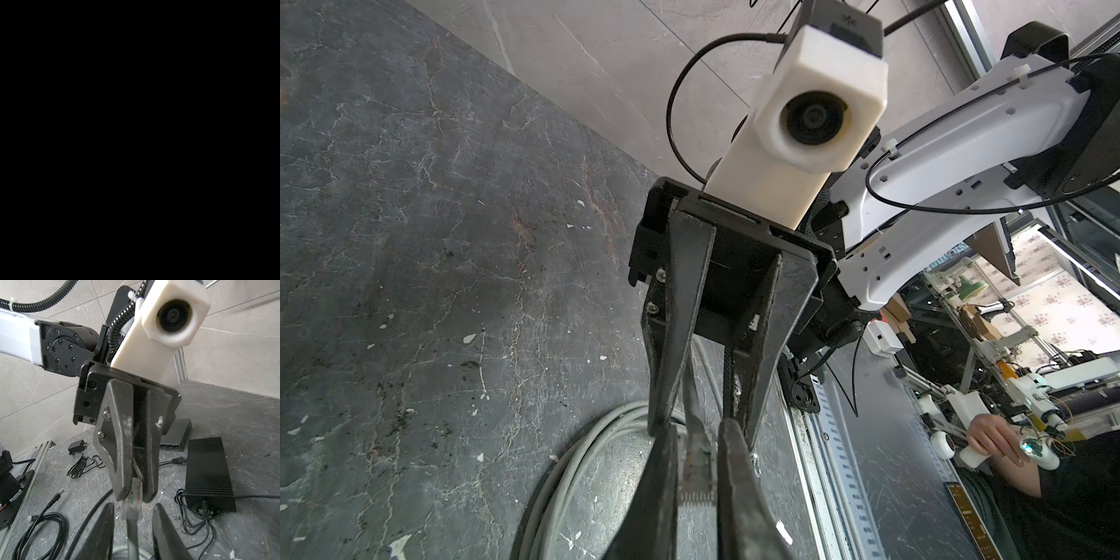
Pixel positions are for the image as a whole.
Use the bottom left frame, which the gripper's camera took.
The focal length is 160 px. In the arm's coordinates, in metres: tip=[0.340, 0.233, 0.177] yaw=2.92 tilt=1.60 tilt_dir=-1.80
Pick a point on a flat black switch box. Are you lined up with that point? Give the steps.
Flat black switch box: pixel (177, 434)
Where the gripper would land if lowered straight down: (131, 509)
Gap right in the image ≈ 0.076 m
Gap up in the image ≈ 0.274 m
Image right, in the arm's axes = (cos(yaw), sin(yaw)) = (cos(2.92), sin(2.92)) = (-0.976, 0.220)
Image up, in the arm's axes = (-sin(yaw), cos(yaw)) = (-0.220, -0.976)
Move = gap right × image right + gap up × image up = 0.076 × (-0.976, 0.220) + 0.274 × (-0.220, -0.976) = (-0.134, -0.251) m
Goal = tip + move = (0.340, 0.233) + (-0.134, -0.251) = (0.206, -0.018) m
Length of the move = √((-0.134)² + (-0.251)²) = 0.285 m
Lined up (within 0.02 m)? 0.285 ≥ 0.02, so no
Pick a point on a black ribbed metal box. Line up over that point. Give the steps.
Black ribbed metal box: pixel (207, 471)
Where the gripper would land if lowered straight down: (131, 509)
Gap right in the image ≈ 0.092 m
Gap up in the image ≈ 0.141 m
Image right, in the arm's axes = (cos(yaw), sin(yaw)) = (cos(2.92), sin(2.92)) = (-0.976, 0.220)
Image up, in the arm's axes = (-sin(yaw), cos(yaw)) = (-0.220, -0.976)
Move = gap right × image right + gap up × image up = 0.092 × (-0.976, 0.220) + 0.141 × (-0.220, -0.976) = (-0.121, -0.117) m
Goal = tip + move = (0.340, 0.233) + (-0.121, -0.117) = (0.219, 0.116) m
Length of the move = √((-0.121)² + (-0.117)²) = 0.168 m
Lined up before the move (within 0.02 m)? 0.168 ≥ 0.02, so no
